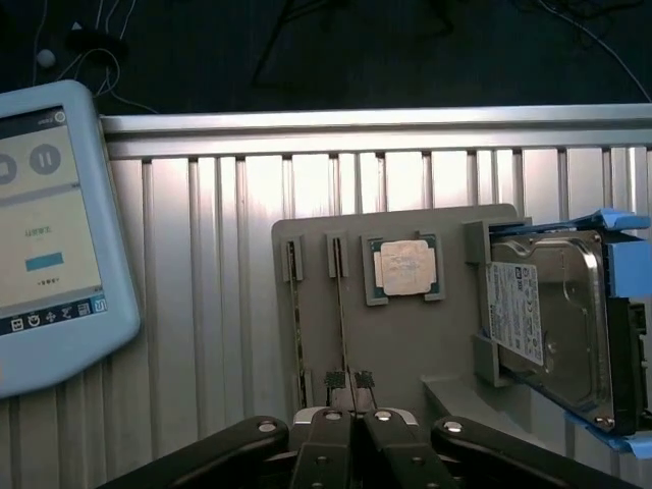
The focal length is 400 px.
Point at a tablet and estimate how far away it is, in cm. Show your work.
Pixel: (51, 234)
Opposite edges: (70, 80), (70, 377)
Size in the image = 377 - 80 = 297 px
Real size ≈ 23.0 cm
Distance from the camera = focal length * real size / size in the image = 400 * 23.0 / 297 = 31.0 cm
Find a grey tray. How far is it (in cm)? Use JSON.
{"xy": [448, 368], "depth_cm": 33.6}
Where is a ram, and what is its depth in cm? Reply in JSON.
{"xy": [341, 318], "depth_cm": 33.0}
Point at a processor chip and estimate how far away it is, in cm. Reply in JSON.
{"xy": [408, 269], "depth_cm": 32.3}
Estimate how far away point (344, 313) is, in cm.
33.5
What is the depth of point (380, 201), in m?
0.35
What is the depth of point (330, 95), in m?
1.16
